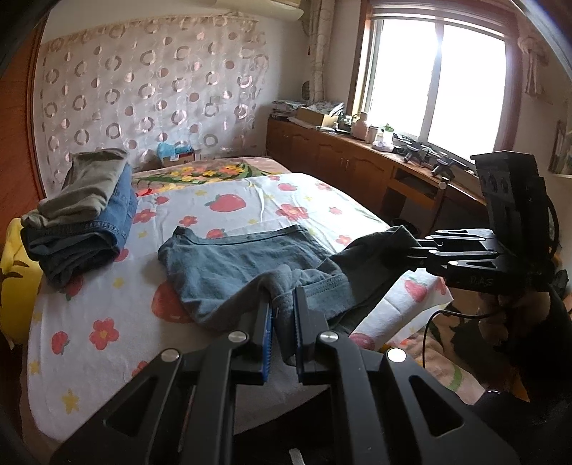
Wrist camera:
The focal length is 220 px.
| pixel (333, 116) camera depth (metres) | 1.73 |
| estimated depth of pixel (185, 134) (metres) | 1.75 |
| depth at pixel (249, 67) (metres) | 1.65 |
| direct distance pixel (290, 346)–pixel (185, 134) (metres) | 2.15 |
